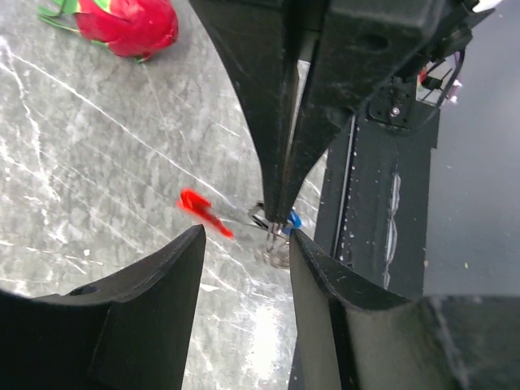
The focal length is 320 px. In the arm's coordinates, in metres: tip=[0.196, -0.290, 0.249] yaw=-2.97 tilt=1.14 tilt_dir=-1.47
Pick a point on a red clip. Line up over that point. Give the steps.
Red clip: at (192, 202)
Going straight down, the gripper lands at: (222, 260)
Offset right in the picture: about -0.030 m
Offset up in the picture: about 0.027 m
Picture right, in the arm's axes = (cos(yaw), sin(yaw)) = (cos(-2.97), sin(-2.97)) = (-0.985, -0.171)
Picture up, in the arm's axes = (-sin(yaw), cos(yaw)) = (0.171, -0.985)
Move = offset right * picture right + offset up * picture up = -0.030 * (-0.985, -0.171) + 0.027 * (0.171, -0.985) = (0.034, -0.021) m
Goal = tip + move = (0.196, -0.290) + (0.034, -0.021) = (0.230, -0.311) m
Distance to move = sqrt(0.034^2 + (-0.021)^2) = 0.040 m
Lined up already (within 0.02 m)? 0.040 >= 0.02, so no
